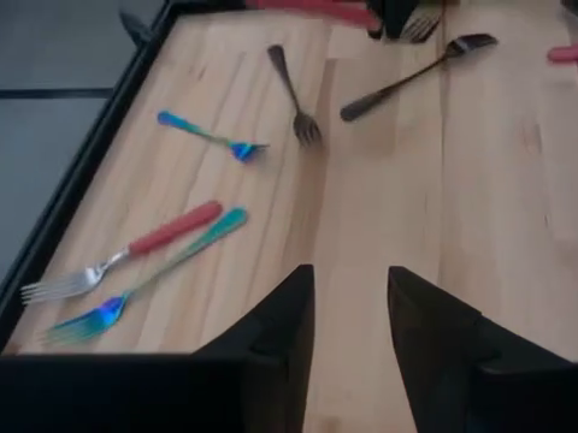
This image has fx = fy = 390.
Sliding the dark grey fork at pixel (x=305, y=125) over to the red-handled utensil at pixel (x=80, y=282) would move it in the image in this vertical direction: down.
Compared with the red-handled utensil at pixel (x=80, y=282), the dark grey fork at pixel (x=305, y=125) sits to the right in the photo.
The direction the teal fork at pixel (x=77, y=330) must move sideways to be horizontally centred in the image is right.
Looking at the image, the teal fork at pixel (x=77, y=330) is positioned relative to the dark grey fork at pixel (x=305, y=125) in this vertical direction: down.
